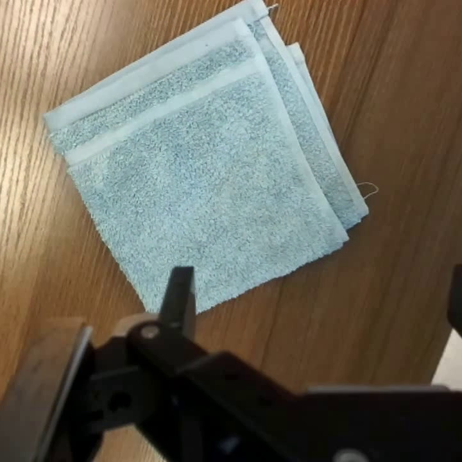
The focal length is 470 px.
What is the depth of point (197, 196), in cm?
34.0
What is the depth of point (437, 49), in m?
0.34
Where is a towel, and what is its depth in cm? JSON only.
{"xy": [204, 199], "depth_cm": 34.1}
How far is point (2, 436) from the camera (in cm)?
7.9
